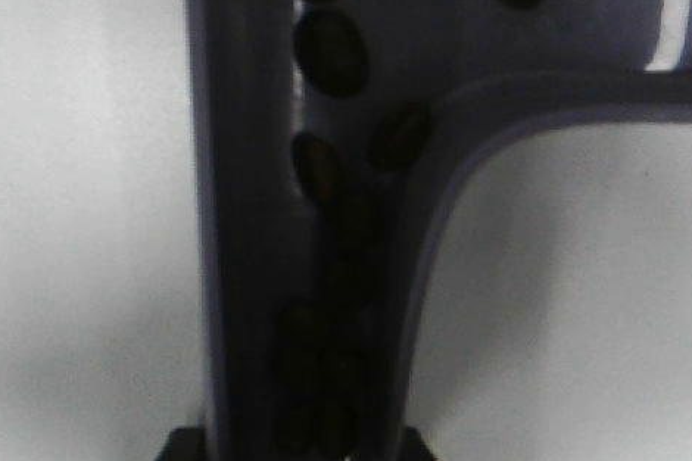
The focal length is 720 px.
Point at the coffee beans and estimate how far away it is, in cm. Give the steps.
Location: (330, 52)
Edges: (295, 53), (367, 53)
Span in the image = 367 - 295 = 72 px
Actual span ≈ 1.1 cm
Depth = focal length * actual span / span in the image = 720 * 1.1 / 72 = 11.0 cm
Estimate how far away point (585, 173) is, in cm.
11.6
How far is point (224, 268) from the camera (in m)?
0.12
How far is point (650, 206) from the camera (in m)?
0.12
